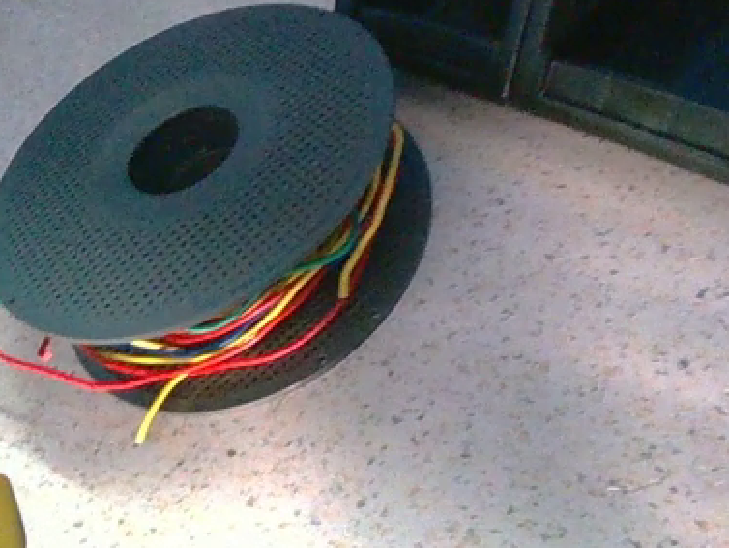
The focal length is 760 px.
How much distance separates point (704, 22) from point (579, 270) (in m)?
0.156

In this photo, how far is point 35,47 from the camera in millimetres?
581

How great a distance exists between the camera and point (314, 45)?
34.6 centimetres

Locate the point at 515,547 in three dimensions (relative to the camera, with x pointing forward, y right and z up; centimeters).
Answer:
(26.1, 5.1, -9.2)

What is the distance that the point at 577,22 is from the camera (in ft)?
1.064

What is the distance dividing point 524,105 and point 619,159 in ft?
0.171

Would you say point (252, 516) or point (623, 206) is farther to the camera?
point (623, 206)

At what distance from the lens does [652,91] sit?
29.2 centimetres

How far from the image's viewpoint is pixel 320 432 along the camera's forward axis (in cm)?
31.0

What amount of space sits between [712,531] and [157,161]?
10.90 inches

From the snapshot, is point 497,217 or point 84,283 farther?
point 497,217

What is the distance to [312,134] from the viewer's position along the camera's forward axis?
0.311 m

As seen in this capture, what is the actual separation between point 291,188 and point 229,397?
0.310 ft

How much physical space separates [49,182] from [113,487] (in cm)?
14.0

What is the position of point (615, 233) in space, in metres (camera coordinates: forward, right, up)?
(0.319, 0.107, 0.017)

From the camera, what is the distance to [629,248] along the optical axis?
1.025 feet

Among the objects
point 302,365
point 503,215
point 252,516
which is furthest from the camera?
point 503,215

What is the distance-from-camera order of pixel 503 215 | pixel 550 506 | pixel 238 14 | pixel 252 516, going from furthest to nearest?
pixel 238 14 → pixel 503 215 → pixel 252 516 → pixel 550 506

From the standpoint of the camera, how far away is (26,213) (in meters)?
0.344

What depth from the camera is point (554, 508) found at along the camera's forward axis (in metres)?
0.264

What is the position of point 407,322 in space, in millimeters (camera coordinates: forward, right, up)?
(327, 18, -20)

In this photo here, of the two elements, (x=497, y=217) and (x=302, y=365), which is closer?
(x=302, y=365)

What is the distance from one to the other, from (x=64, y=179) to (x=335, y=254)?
14.0cm
